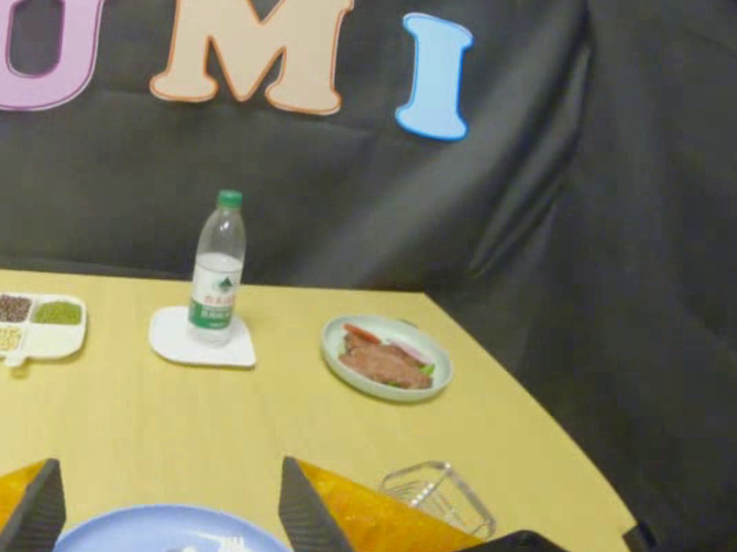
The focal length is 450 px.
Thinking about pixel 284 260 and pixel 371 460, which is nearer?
pixel 371 460

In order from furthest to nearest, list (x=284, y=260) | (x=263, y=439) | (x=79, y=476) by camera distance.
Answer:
(x=284, y=260) → (x=263, y=439) → (x=79, y=476)

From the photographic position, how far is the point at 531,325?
123.3 centimetres

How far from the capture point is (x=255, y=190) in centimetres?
78.7

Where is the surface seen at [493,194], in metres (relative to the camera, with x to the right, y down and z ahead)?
(0.314, -0.214, 1.045)

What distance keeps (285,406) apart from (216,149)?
509 millimetres

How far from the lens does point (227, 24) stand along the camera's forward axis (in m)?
0.632

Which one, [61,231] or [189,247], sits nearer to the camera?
[61,231]

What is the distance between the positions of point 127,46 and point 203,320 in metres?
0.527

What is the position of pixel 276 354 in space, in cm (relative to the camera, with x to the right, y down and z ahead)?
(-12.1, 12.1, 59.2)

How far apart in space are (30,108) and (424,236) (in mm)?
817

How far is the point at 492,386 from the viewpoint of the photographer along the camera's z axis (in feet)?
2.278

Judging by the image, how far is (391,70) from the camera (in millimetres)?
815

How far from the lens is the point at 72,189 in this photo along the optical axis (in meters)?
0.621

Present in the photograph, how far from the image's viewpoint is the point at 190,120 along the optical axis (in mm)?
676

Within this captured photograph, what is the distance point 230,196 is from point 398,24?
603mm

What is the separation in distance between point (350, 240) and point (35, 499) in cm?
85.9

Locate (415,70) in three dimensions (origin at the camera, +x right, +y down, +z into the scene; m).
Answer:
(0.135, -0.466, 0.841)

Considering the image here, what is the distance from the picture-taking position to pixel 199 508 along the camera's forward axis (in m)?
0.282

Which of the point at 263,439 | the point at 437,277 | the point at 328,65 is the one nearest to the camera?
the point at 263,439

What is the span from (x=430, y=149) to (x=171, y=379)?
0.734 metres

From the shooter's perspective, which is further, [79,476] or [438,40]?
[438,40]

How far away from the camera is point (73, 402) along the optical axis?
360 millimetres
